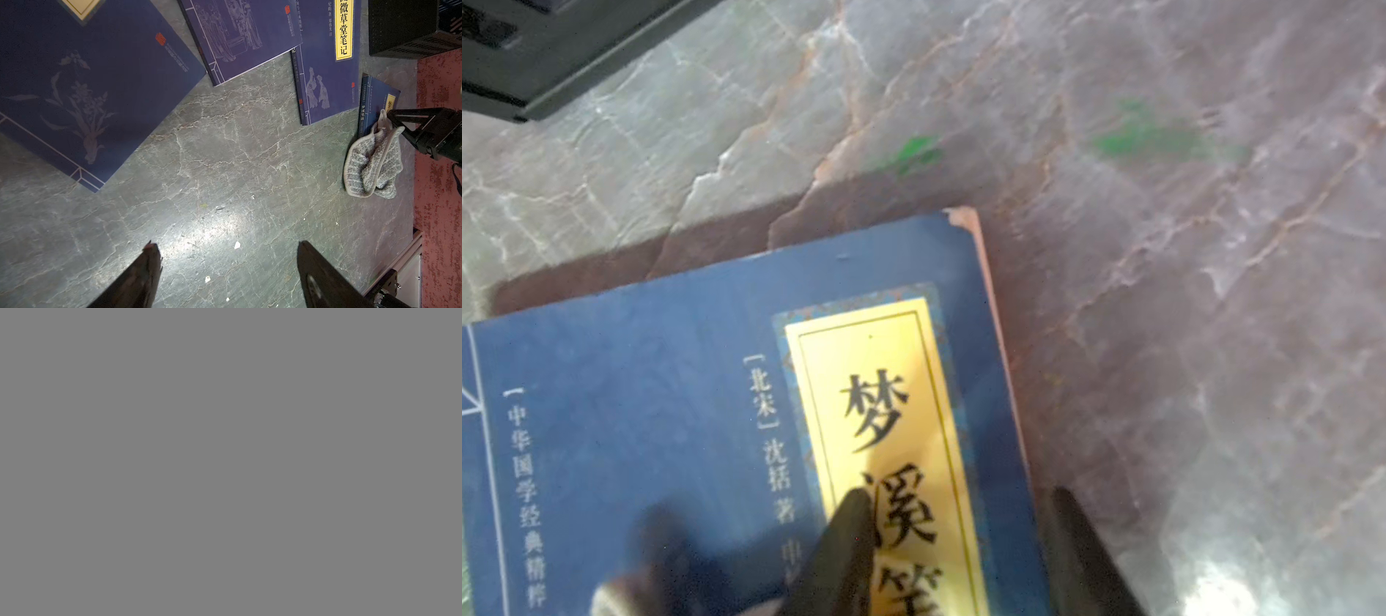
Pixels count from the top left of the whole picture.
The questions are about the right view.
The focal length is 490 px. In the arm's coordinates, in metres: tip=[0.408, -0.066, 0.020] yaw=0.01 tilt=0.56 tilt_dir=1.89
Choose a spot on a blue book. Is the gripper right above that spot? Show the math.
Blue book: pixel (629, 420)
Going straight down, the gripper lands at: (961, 526)
Gap right in the image ≈ -0.074 m
Gap up in the image ≈ 0.015 m
Image right, in the arm's axes = (cos(yaw), sin(yaw)) = (cos(0.01), sin(0.01)) = (1.000, 0.010)
Image up, in the arm's axes = (-sin(yaw), cos(yaw)) = (-0.010, 1.000)
Move = gap right × image right + gap up × image up = -0.074 × (1.000, 0.010) + 0.015 × (-0.010, 1.000) = (-0.074, 0.014) m
Target = tip + move = (0.408, -0.066) + (-0.074, 0.014) = (0.334, -0.052) m
Distance to move = √((-0.074)² + 0.014²) = 0.075 m
Lined up (within 0.02 m)? 0.075 ≥ 0.02, so no
